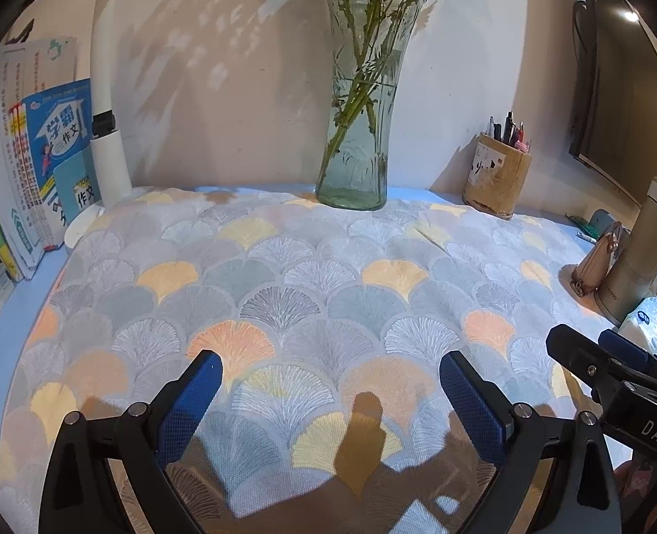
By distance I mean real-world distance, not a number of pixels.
Query: Please estimate how far the point at <439, 427> lies from the point at <224, 443>. No need to be exact. Write numbers in words.
Result: twelve centimetres
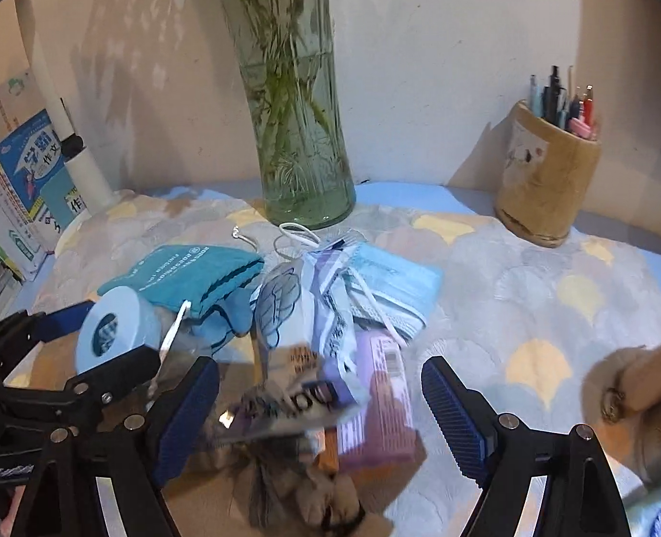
Query: Please estimate how far the point at <81, 273> lies from the point at <260, 143>. No need to be exact. Write numbers in words.
Result: twenty-five centimetres
